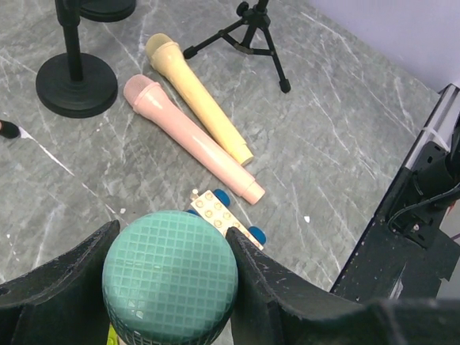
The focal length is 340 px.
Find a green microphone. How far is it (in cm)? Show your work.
Position in the image: (169, 268)
Edges: (102, 285), (237, 285)
Span in the image = 237 − 102 = 135 px
Physical span ≈ 3.6 cm
Distance = focal length × physical span ÷ span in the image = 340 × 3.6 ÷ 135 = 9.1 cm
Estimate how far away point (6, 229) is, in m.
0.378
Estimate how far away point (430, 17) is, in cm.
61.8
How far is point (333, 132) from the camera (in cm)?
54.5
